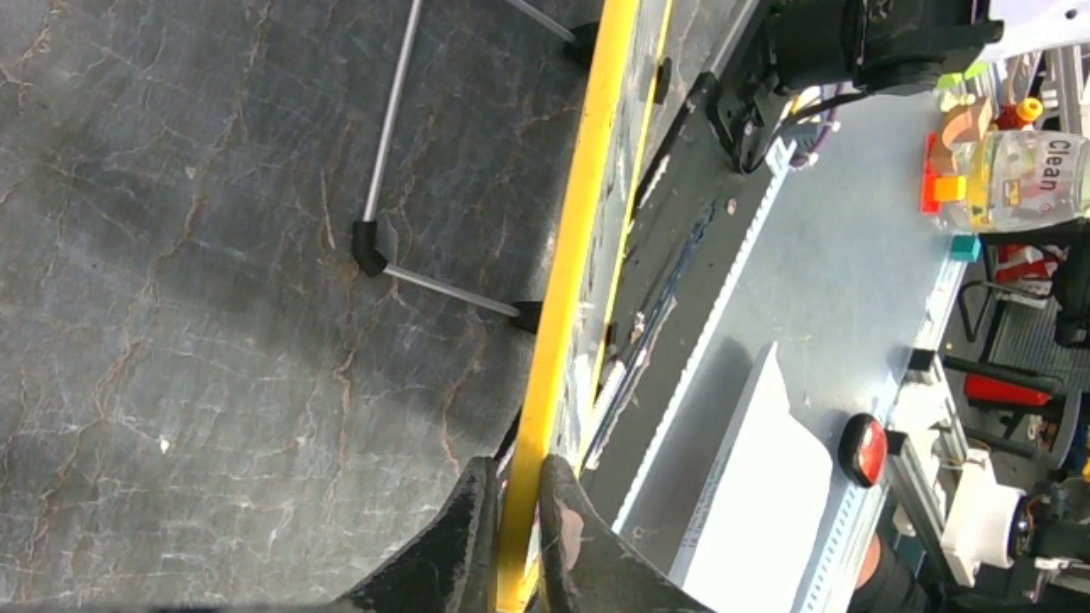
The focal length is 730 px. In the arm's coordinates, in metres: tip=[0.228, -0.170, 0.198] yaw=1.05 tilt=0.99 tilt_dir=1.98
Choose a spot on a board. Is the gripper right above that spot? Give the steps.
Board: at (559, 405)
Spot straight below the gripper: (193, 377)
Error right in the image ≈ 0.003 m
Error up in the image ≈ 0.015 m, ignoring height (the point only appears below the landing spot because of the viewpoint)
Image right, in the arm's axes = (cos(yaw), sin(yaw)) = (cos(1.05), sin(1.05)) = (0.498, 0.867)
Image up, in the arm's axes = (-sin(yaw), cos(yaw)) = (-0.867, 0.498)
Move = error right × image right + error up × image up = 0.003 × (0.498, 0.867) + 0.015 × (-0.867, 0.498) = (-0.012, 0.010) m
Goal = tip + move = (0.228, -0.170) + (-0.012, 0.010) = (0.216, -0.160) m
Length of the move = √((-0.012)² + 0.010²) = 0.016 m
Lined up (within 0.02 m)? 0.016 < 0.02, so yes
